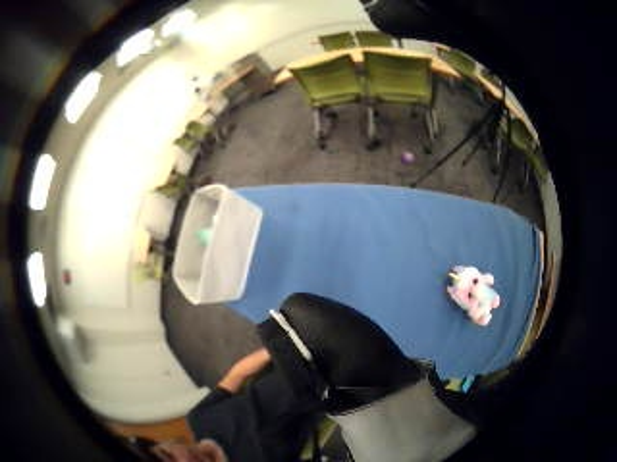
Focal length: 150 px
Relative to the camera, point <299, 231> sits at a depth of 41 cm.
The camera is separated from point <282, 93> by 191 cm.
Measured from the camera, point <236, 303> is 45 cm away.
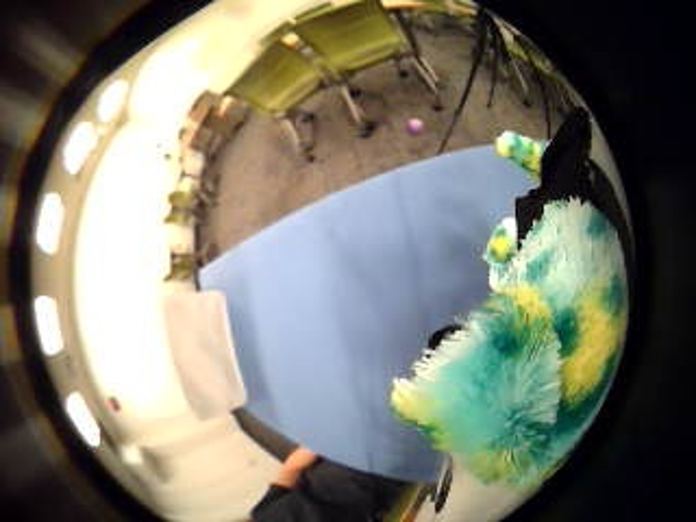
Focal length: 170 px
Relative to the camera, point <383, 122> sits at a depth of 78 cm.
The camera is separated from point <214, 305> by 35 cm.
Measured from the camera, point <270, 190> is 137 cm away.
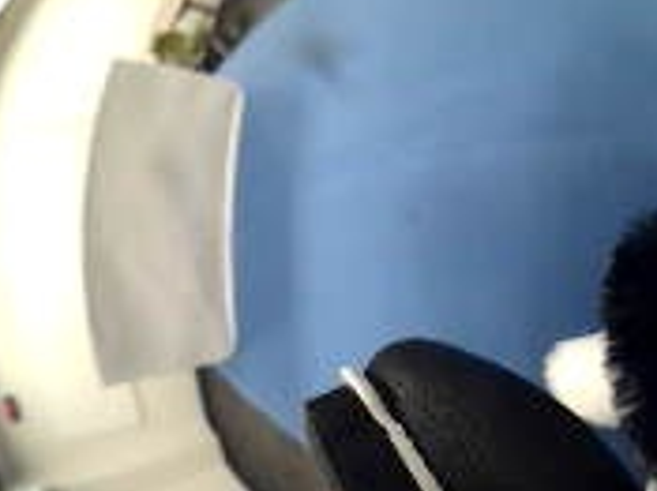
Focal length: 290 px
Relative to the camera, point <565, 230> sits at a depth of 9 cm.
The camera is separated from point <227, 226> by 30 cm.
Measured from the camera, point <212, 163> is 28 cm away.
